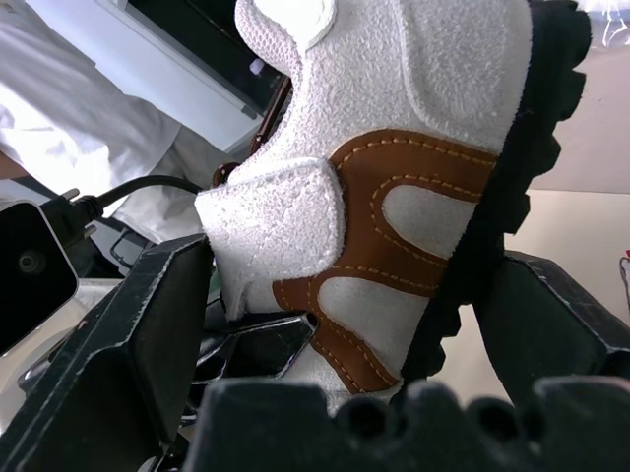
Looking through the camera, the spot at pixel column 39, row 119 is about 81.3 centimeters away.
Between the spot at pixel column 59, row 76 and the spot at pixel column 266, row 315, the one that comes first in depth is the spot at pixel column 266, row 315.
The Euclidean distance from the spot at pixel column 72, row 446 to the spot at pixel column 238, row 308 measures 4.4 centimeters.
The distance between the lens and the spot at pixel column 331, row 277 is 8.3 centimeters.
